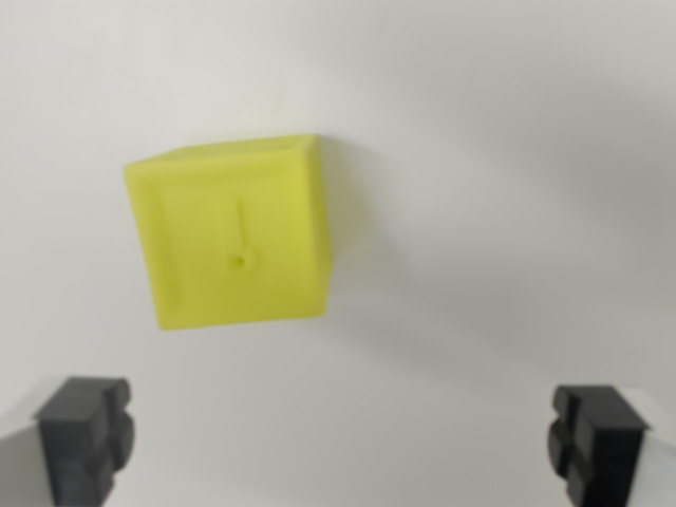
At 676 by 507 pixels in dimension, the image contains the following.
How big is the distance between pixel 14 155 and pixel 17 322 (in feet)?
0.231

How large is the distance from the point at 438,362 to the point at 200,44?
0.523 feet

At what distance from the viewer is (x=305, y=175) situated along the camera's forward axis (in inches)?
6.30

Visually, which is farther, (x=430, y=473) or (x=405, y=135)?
(x=430, y=473)

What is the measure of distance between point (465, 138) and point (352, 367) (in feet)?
0.350

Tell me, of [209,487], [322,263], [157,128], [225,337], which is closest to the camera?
[322,263]

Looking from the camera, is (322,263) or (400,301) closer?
(322,263)

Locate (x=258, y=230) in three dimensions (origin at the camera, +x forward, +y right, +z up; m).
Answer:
(0.166, -0.027, 0.008)

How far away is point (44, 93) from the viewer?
203 millimetres

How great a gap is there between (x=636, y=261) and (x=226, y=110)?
0.572 feet

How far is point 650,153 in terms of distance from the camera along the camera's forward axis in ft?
0.682

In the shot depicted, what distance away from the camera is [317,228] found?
179 millimetres

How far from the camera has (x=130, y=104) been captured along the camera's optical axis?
20.4 centimetres

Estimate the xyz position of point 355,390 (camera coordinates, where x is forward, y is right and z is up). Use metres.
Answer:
(0.236, 0.004, -0.060)

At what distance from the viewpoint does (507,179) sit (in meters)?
0.211

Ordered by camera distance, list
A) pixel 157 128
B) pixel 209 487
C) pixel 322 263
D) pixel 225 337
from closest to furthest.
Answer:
pixel 322 263
pixel 157 128
pixel 225 337
pixel 209 487

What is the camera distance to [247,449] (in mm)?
244

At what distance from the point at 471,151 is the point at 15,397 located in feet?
0.728

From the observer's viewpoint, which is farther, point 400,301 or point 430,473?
point 430,473

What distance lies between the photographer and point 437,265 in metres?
0.220

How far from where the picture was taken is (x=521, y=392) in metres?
0.236

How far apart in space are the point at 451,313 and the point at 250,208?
0.341ft

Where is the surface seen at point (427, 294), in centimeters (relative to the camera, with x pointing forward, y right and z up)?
(22.4, 3.4, -1.6)
